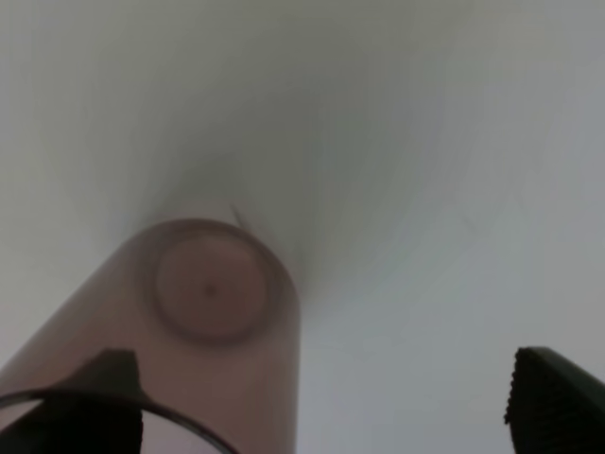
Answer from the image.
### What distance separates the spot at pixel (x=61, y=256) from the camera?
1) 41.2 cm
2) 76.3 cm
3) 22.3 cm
3

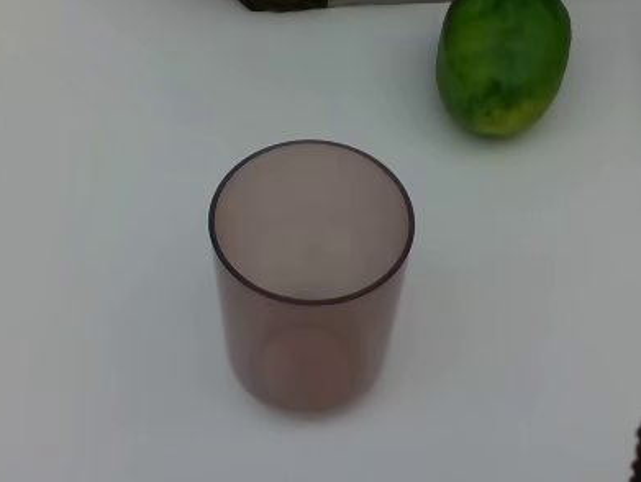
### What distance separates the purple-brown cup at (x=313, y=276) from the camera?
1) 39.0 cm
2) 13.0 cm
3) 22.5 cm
1

